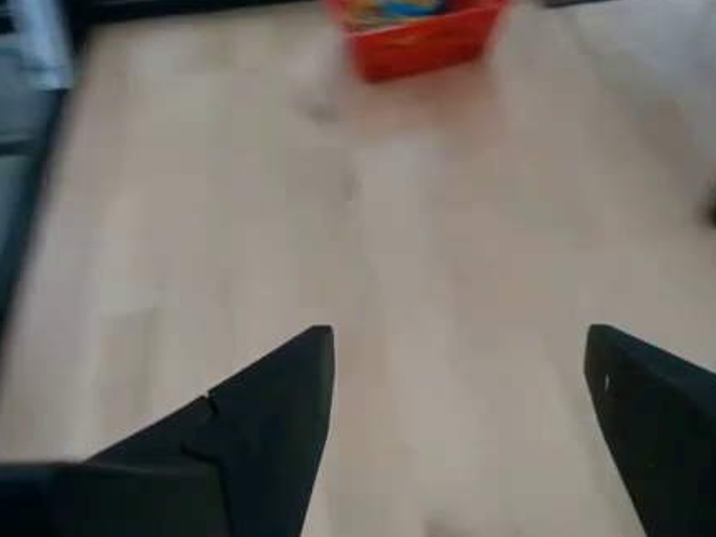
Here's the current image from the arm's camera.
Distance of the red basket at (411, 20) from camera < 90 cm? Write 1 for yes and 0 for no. 1
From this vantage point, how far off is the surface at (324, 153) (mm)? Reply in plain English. From where the picture was taken, the surface at (324, 153) is about 441 mm away.
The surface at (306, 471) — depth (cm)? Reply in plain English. From where the picture was taken, the surface at (306, 471) is about 8.9 cm away.
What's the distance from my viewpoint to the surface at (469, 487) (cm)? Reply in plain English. The surface at (469, 487) is at a depth of 28.1 cm.
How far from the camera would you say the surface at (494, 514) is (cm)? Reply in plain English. The distance from the camera to the surface at (494, 514) is 27.2 cm.
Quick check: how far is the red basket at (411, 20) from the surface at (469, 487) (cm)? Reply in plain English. A string stretched from the red basket at (411, 20) to the surface at (469, 487) would measure 36.0 cm.
